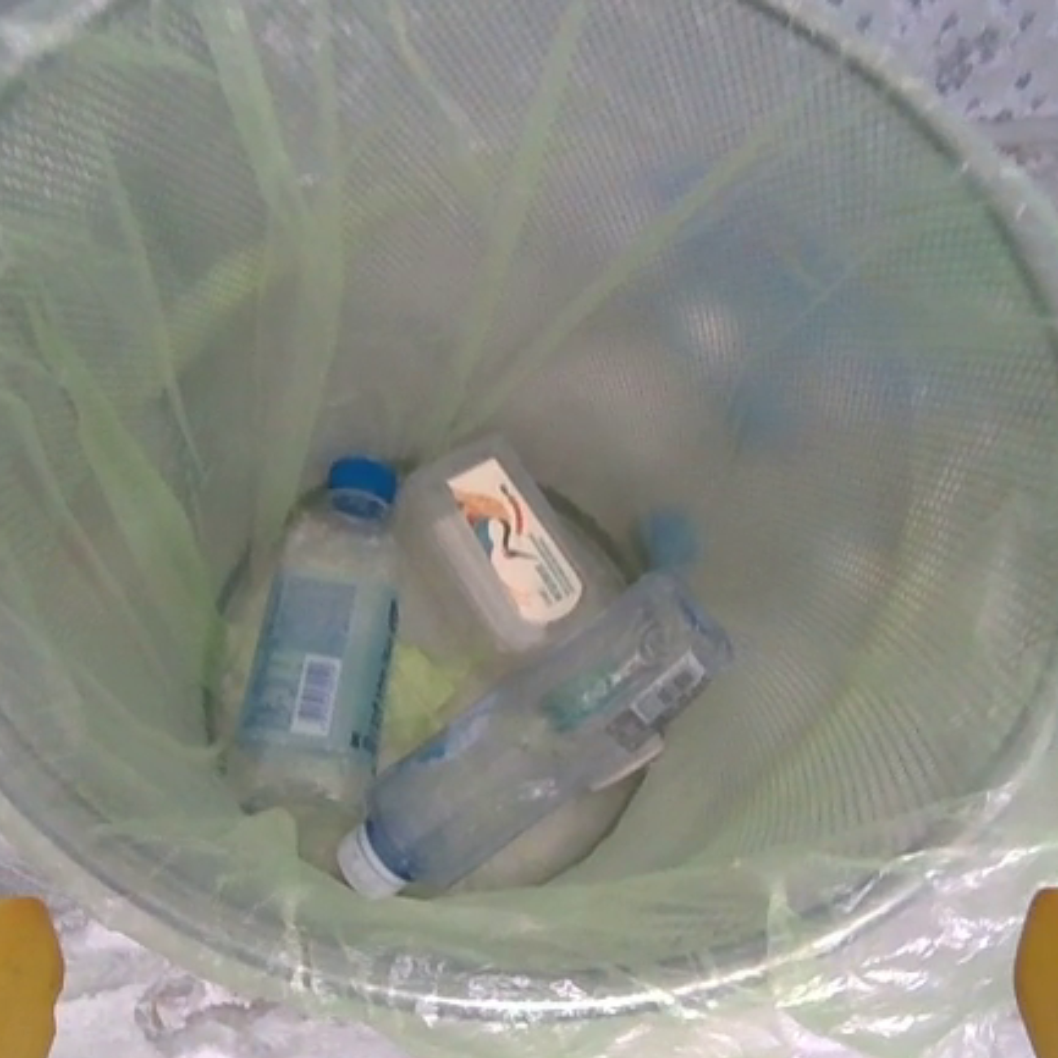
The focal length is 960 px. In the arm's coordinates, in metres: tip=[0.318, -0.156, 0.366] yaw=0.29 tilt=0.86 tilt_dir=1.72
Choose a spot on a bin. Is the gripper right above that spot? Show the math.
Bin: at (949, 367)
Spot straight below the gripper: (467, 967)
Gap right in the picture ≈ 0.127 m
Gap up in the picture ≈ 0.148 m
Picture right, in the arm's axes = (cos(yaw), sin(yaw)) = (cos(0.29), sin(0.29)) = (0.958, 0.286)
Picture up, in the arm's axes = (-sin(yaw), cos(yaw)) = (-0.286, 0.958)
Move = gap right · picture right + gap up · picture up = 0.127 · (0.958, 0.286) + 0.148 · (-0.286, 0.958) = (0.079, 0.178) m
Target = tip + move = (0.318, -0.156) + (0.079, 0.178) = (0.397, 0.022) m
Length of the move = √(0.079² + 0.178²) = 0.195 m
Lined up (within 0.02 m)? 0.195 ≥ 0.02, so no
